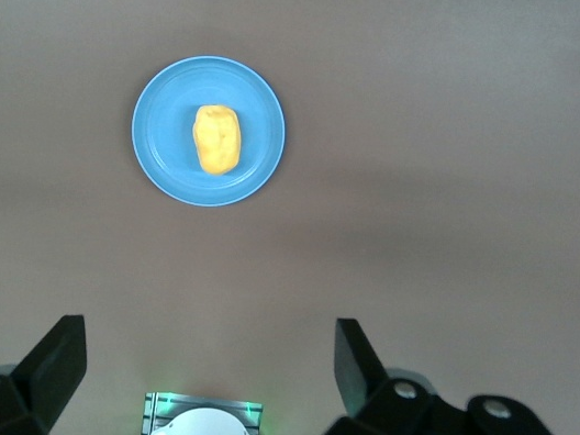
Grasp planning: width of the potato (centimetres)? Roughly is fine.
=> 6 cm
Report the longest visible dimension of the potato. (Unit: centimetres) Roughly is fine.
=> 9 cm
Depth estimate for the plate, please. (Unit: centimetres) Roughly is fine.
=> 56 cm
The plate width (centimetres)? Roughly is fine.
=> 20 cm
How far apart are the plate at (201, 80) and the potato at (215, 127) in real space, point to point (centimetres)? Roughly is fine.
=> 7 cm
